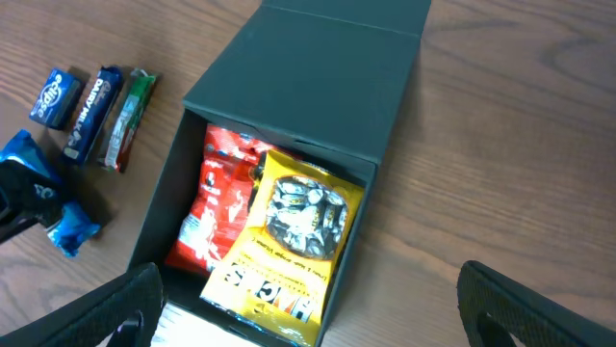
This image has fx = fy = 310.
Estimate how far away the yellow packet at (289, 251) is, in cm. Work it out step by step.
Physical size: about 15.7 cm
Edge pixels: (256, 323), (326, 172)
Size in pixels = sqrt((326 - 256)^2 + (323 - 172)^2) = 166 px
Depth = focal length * physical size / size in pixels = 310 * 15.7 / 166 = 29.3 cm
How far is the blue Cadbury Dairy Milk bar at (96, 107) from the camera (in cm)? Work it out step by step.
Physical size: about 13.8 cm
Edge pixels: (70, 162), (116, 67)
Size in pixels = sqrt((116 - 70)^2 + (162 - 67)^2) = 106 px
Depth = focal length * physical size / size in pixels = 310 * 13.8 / 106 = 40.4 cm
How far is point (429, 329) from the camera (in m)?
0.313
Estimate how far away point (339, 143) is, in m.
0.274
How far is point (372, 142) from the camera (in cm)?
27.3
